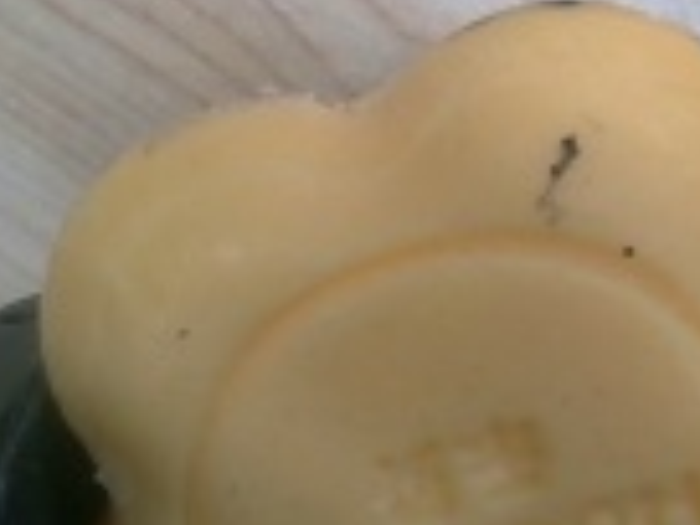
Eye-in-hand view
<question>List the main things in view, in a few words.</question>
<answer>A yellowish lobed object, a pale striped surface, something dark at the left edge</answer>
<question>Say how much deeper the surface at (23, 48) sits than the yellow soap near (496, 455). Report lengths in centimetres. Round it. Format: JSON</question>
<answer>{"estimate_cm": 5}</answer>
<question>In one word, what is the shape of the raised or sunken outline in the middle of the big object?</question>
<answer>Round</answer>
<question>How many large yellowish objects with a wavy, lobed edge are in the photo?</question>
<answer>Just one</answer>
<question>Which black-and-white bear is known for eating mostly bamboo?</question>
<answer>The giant panda</answer>
